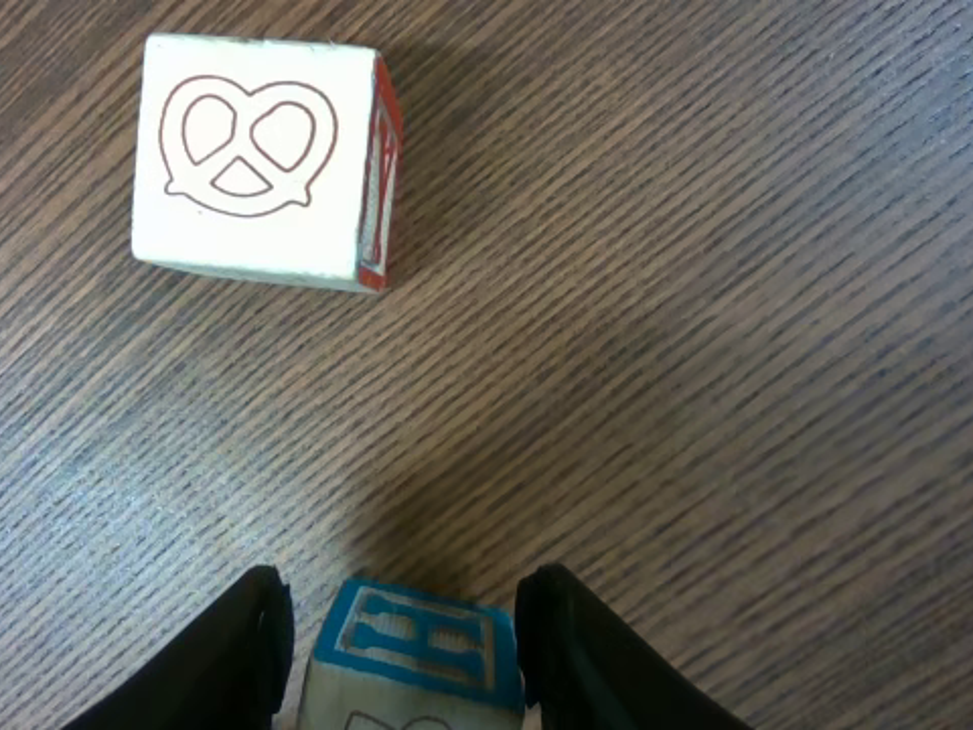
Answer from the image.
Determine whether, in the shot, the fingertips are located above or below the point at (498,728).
above
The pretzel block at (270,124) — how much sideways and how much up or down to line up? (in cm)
left by 1.7, up by 6.3
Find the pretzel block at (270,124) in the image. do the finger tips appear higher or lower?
lower
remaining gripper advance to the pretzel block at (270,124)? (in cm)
1.7
